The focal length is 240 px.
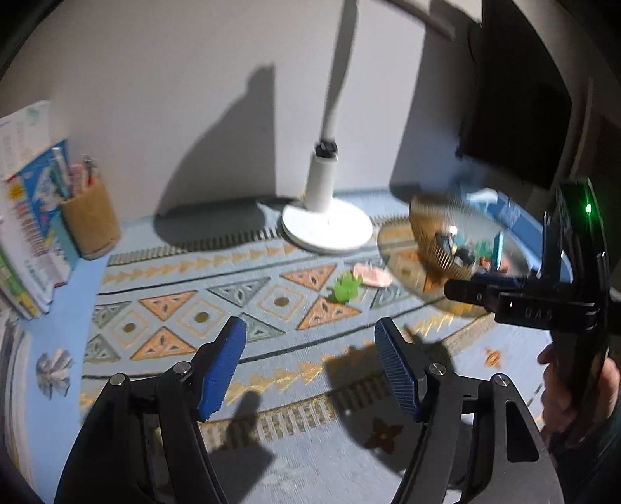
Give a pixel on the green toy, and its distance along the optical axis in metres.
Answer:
(346,289), 0.292 metres

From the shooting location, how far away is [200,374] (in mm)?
73

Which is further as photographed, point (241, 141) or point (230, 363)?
point (241, 141)

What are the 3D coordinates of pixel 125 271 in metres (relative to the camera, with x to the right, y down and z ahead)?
(-0.273, 0.018, 0.282)

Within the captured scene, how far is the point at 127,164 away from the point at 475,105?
660 mm

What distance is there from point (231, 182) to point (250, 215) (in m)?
0.07

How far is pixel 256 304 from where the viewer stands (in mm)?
279

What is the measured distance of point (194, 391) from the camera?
0.07m

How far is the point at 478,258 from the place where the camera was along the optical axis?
1.187ft

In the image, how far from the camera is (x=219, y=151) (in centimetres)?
35.5

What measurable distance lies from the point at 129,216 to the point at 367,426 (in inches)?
19.29

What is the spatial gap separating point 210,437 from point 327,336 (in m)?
0.17

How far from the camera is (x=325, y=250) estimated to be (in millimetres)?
350

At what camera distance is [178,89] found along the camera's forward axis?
0.842 feet

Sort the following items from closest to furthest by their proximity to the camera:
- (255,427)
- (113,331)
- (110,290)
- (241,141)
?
(255,427) → (113,331) → (110,290) → (241,141)

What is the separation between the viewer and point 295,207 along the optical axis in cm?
41.7

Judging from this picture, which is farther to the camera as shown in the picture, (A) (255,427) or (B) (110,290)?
(B) (110,290)

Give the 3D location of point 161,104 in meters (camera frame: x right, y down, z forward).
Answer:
(-0.227, -0.241, 0.260)
